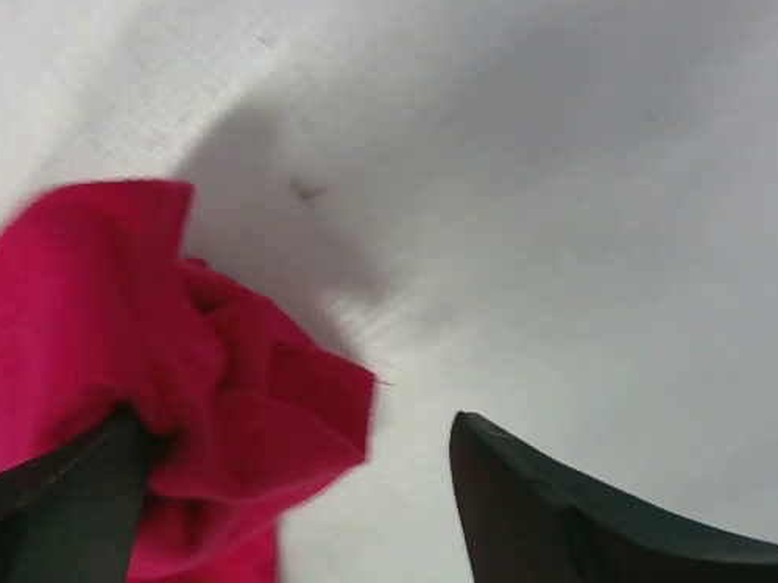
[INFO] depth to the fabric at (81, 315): 12 centimetres
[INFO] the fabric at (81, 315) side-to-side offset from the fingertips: 4 centimetres left
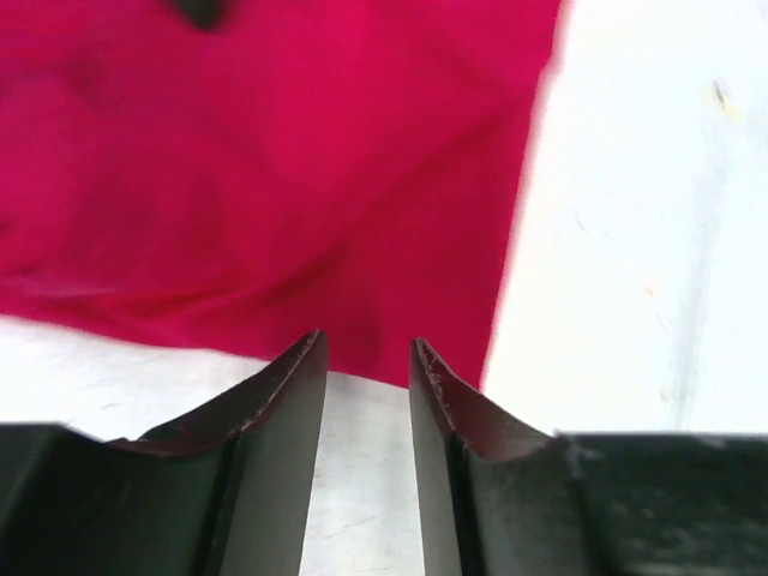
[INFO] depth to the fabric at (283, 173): 20 centimetres
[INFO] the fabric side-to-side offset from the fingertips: 4 centimetres left
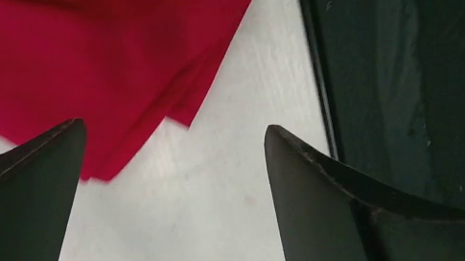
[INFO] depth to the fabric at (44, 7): 24 centimetres
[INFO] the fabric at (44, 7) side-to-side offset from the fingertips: 9 centimetres left
